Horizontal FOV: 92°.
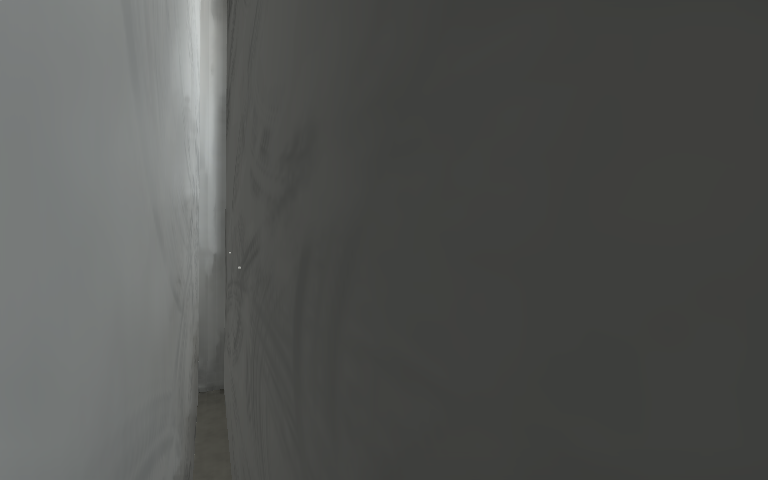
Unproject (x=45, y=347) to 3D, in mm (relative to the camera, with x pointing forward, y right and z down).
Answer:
(150, -137, 44)

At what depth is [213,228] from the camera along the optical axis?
2.486m

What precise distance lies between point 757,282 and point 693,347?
0.76 inches

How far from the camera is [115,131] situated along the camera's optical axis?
0.258m

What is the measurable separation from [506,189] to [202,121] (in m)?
2.712

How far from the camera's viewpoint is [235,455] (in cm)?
146.4

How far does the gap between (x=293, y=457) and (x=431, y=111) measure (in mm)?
472

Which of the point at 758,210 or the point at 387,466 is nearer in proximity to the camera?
the point at 758,210

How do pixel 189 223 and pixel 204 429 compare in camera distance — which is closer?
pixel 189 223

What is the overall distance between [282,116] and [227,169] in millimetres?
1904

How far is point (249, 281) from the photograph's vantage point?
1.001 m

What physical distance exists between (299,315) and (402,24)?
0.339 meters

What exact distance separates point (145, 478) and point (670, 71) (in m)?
0.532

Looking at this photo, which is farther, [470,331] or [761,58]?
[470,331]

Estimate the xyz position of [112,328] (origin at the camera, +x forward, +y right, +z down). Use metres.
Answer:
(0.254, -0.187, 0.061)

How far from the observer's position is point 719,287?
0.080 metres

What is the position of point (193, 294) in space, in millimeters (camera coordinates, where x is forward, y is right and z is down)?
(1600, -827, 236)

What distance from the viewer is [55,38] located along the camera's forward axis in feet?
0.516

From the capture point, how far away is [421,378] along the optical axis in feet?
0.626

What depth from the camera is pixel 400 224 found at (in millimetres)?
213

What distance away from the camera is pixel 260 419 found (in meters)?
0.775

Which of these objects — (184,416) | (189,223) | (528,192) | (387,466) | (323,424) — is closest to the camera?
(528,192)

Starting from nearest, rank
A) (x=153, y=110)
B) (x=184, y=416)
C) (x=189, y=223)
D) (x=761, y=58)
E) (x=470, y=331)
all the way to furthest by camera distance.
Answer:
(x=761, y=58), (x=470, y=331), (x=153, y=110), (x=184, y=416), (x=189, y=223)
